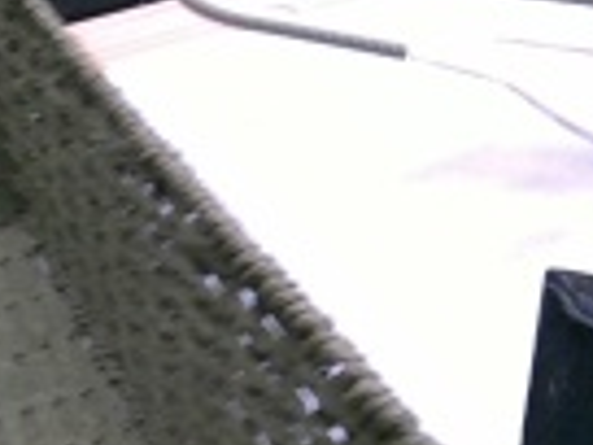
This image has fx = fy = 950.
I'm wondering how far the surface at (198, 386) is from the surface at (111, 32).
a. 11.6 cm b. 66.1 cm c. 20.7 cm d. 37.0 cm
d
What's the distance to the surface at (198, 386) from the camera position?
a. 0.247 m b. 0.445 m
a
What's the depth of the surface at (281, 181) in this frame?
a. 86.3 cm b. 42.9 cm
b
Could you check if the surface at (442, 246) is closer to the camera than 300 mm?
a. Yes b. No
b
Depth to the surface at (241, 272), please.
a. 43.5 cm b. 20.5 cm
b
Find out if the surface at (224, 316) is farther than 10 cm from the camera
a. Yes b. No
a
